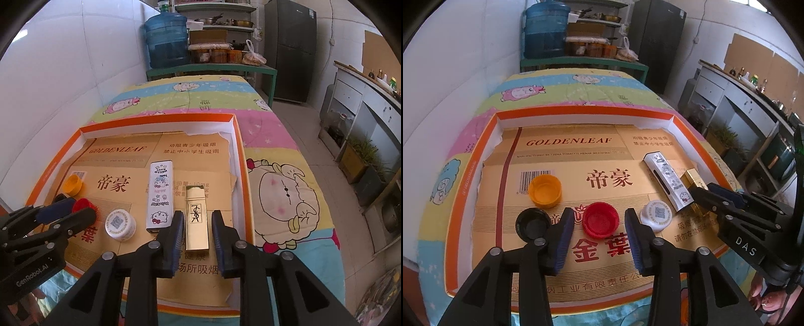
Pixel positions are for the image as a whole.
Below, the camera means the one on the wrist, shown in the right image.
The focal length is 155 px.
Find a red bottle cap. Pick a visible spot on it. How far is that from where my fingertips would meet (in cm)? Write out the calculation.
Where the fingertips would meet: at (600, 212), depth ≈ 13.1 cm
Red bottle cap: at (601, 219), depth ≈ 12.8 cm
Forward = object depth − fingertip depth = 12.8 − 13.1 = -0.3 cm
Right of the fingertips ≈ 0.1 cm
Down from the fingertips ≈ 0.6 cm
Distance = √(forward² + right² + down²) = √((-0.3)² + 0.1² + 0.6²) = 0.7 cm
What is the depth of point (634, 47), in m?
1.46
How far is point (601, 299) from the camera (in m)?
0.09
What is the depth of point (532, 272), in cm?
5.4
